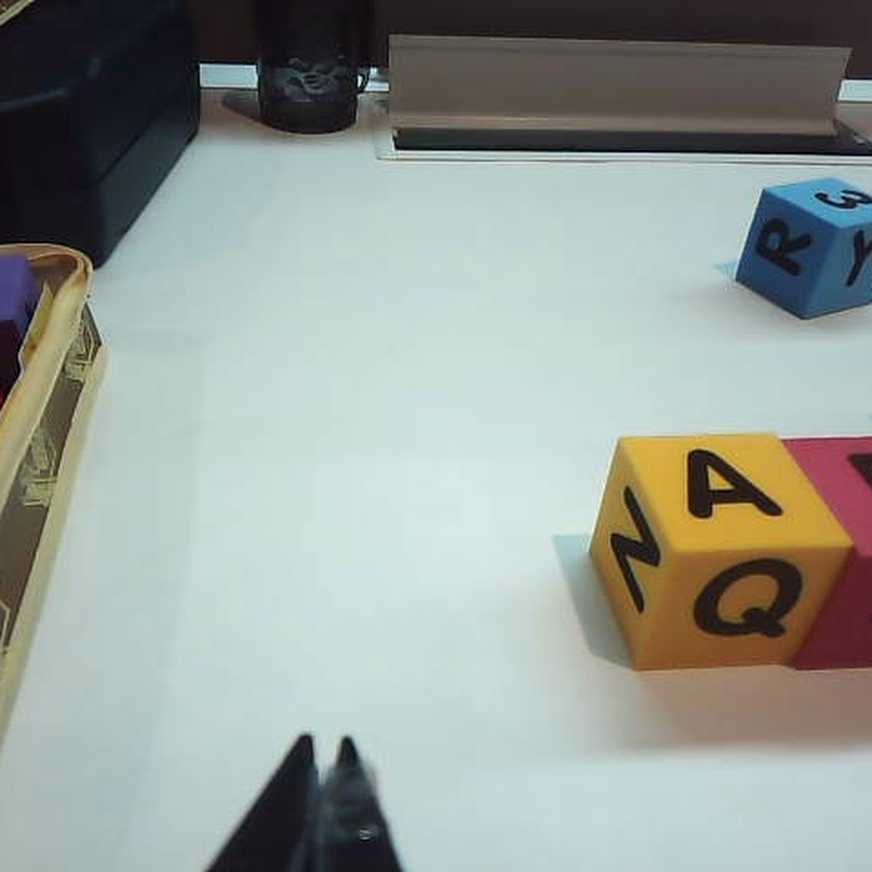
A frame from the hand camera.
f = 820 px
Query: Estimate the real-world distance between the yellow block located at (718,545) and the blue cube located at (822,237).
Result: Around 24.9 centimeters.
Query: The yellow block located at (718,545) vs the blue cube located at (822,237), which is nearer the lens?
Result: The yellow block is closer to the camera.
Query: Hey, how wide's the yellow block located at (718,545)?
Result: 7.9 centimeters or so.
